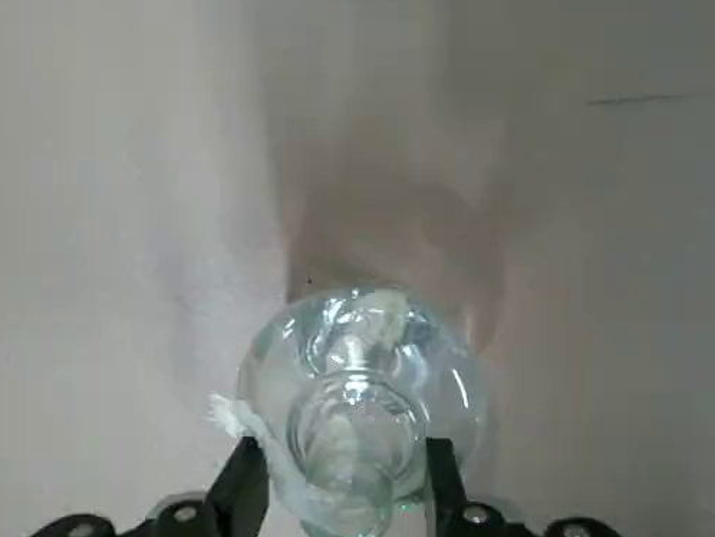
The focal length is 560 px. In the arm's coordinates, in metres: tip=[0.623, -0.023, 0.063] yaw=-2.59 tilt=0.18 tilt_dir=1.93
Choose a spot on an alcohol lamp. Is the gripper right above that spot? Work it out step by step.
Alcohol lamp: at (356, 414)
Going straight down, the gripper lands at: (347, 464)
Offset right in the image ≈ 0.002 m
Offset up in the image ≈ 0.011 m
Image right, in the arm's axes = (cos(yaw), sin(yaw)) = (cos(-2.59), sin(-2.59)) = (-0.852, -0.524)
Image up, in the arm's axes = (-sin(yaw), cos(yaw)) = (0.524, -0.852)
Move = offset right · image right + offset up · image up = 0.002 · (-0.852, -0.524) + 0.011 · (0.524, -0.852) = (0.004, -0.010) m
Goal = tip + move = (0.623, -0.023) + (0.004, -0.010) = (0.627, -0.033) m
Length of the move = √(0.004² + (-0.010)²) = 0.011 m
Lined up (within 0.02 m)? 0.011 < 0.02, so yes
